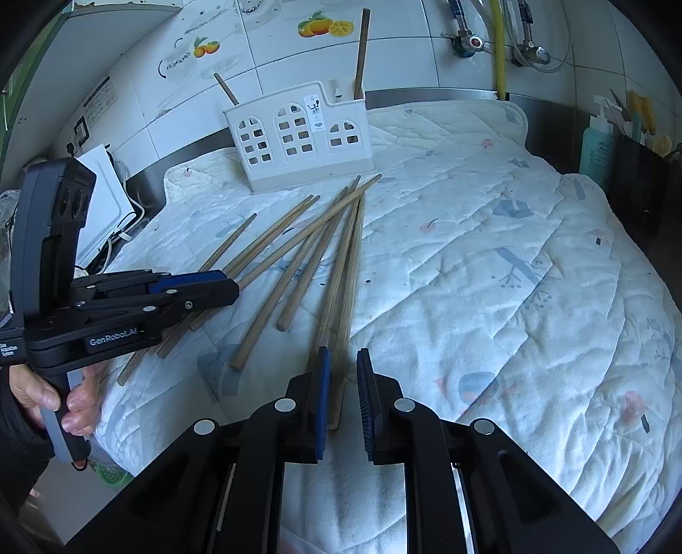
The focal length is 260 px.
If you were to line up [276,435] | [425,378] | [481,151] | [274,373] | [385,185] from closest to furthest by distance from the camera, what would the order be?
[276,435], [425,378], [274,373], [385,185], [481,151]

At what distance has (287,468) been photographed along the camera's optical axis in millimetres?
97

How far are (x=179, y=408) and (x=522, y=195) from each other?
361 millimetres

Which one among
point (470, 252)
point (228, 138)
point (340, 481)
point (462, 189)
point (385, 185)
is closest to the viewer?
point (340, 481)

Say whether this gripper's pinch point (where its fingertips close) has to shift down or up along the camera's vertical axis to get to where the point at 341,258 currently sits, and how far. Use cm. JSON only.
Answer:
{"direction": "up", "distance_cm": 6.0}

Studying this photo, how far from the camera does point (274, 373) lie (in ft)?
0.45

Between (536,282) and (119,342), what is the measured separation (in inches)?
9.52

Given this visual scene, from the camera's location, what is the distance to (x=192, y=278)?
0.17 m

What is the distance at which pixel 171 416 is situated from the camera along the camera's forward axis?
125 mm

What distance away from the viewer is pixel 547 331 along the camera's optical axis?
0.12 m

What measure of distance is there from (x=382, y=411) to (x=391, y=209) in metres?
0.21

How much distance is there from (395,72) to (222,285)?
1.515ft

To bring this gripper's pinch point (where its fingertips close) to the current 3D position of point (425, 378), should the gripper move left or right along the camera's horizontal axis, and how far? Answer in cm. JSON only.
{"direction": "right", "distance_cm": 4.1}

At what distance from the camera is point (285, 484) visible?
9.1cm

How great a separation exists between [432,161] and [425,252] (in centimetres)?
23.0

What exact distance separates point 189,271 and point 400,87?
45.5 centimetres

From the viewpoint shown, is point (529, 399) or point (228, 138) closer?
point (529, 399)

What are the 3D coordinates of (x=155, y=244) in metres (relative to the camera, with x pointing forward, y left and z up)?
(0.331, 0.286, 0.070)

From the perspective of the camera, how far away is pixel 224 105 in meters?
0.41

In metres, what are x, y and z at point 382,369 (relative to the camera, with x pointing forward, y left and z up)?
(0.128, -0.022, -0.040)

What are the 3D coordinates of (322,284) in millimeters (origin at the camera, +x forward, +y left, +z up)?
(184, 12, 4)

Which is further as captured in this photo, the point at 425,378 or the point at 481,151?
the point at 481,151

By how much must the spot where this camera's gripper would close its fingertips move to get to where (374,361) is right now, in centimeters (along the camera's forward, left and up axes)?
(0.3, -1.7, -0.1)

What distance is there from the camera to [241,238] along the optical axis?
10.52 inches

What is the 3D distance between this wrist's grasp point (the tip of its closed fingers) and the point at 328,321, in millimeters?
33

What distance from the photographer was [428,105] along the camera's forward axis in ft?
1.14

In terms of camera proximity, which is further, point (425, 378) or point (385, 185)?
point (385, 185)
